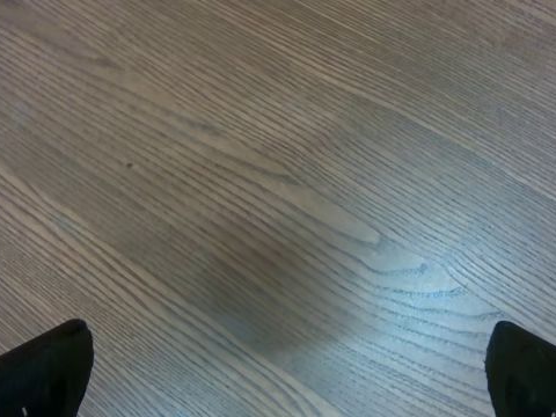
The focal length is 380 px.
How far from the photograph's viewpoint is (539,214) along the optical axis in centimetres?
26.7

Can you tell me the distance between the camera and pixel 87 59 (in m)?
0.317

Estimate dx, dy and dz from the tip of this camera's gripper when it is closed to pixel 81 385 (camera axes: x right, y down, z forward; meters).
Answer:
(-0.045, 0.006, -0.009)

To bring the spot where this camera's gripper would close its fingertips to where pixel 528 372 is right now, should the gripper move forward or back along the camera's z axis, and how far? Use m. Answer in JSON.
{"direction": "back", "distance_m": 0.022}

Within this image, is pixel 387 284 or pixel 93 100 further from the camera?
pixel 93 100

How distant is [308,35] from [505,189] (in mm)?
192

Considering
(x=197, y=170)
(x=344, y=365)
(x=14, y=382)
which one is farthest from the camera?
(x=197, y=170)

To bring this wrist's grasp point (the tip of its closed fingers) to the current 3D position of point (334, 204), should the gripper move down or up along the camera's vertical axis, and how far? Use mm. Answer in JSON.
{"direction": "up", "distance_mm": 37}

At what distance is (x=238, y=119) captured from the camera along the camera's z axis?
0.298 meters

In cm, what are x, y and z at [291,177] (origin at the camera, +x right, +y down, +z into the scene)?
(1.0, -2.3, 28.8)

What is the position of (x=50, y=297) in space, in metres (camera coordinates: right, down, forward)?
(-0.179, 0.070, 0.296)

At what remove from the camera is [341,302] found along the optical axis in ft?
0.897

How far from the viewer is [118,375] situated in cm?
28.3

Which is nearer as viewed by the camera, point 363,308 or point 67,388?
point 67,388

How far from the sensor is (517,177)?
0.272 m

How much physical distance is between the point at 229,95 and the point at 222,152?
0.047 m

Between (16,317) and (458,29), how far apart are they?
0.414 m

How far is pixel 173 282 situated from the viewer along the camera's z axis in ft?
0.943

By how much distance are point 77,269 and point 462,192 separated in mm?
301

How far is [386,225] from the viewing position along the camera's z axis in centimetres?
27.7

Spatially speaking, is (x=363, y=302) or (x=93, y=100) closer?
(x=363, y=302)

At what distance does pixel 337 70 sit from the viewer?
0.295 m

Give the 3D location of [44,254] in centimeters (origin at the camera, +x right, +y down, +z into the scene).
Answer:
(-18.6, 3.6, 30.1)

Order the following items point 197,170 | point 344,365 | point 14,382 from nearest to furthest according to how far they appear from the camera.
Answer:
point 14,382 < point 344,365 < point 197,170

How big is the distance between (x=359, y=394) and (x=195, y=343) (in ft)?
0.409

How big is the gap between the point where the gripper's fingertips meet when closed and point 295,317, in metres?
0.186

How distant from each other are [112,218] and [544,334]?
33.0 centimetres
